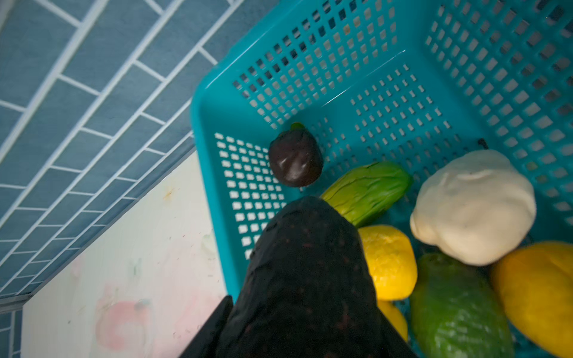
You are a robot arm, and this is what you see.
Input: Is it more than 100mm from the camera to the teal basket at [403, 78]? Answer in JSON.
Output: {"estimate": true}
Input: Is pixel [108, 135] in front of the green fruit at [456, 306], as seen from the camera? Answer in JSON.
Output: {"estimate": false}
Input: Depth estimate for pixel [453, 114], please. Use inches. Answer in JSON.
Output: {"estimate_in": 7.8}
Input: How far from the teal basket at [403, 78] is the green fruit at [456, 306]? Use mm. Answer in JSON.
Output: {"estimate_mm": 208}
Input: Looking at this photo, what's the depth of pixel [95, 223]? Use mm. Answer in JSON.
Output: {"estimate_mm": 461}
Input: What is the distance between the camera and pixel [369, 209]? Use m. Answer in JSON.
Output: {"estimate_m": 0.179}
